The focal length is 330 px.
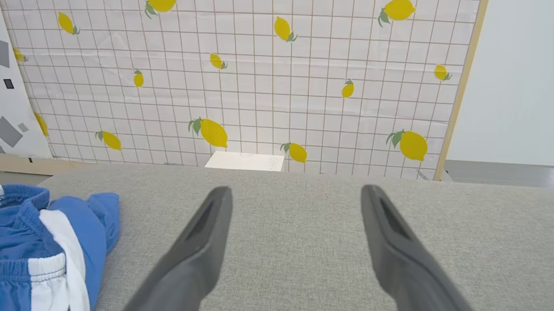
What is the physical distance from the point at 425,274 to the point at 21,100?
1.311m

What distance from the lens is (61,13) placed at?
2.941 feet

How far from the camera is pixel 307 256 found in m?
0.307

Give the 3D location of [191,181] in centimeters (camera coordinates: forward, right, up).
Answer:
(44.7, -11.8, -3.5)

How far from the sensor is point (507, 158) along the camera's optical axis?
1108mm

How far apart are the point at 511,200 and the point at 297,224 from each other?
0.297 meters

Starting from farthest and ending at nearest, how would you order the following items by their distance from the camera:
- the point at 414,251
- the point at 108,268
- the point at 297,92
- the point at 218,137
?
1. the point at 218,137
2. the point at 297,92
3. the point at 108,268
4. the point at 414,251

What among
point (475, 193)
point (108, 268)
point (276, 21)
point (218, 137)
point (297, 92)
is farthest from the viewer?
point (218, 137)

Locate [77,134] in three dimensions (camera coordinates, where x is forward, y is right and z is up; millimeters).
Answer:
(1072, -657, 71)

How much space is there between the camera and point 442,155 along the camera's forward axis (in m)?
0.941

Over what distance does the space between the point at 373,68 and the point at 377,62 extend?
1.9cm

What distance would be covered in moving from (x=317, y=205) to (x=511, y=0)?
950 millimetres

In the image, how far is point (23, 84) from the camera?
39.82 inches

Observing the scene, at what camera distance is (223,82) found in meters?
0.931

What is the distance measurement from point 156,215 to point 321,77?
0.648 meters

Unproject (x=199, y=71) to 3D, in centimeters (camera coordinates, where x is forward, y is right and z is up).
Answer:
(92.3, -21.7, 23.6)

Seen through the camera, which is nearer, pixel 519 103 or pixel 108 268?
pixel 108 268

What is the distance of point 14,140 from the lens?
1.125 m

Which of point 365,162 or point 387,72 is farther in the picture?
point 365,162

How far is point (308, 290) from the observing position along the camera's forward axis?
270 mm

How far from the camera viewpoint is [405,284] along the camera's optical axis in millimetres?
73

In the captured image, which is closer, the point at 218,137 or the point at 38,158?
the point at 218,137

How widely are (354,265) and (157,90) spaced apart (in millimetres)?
844
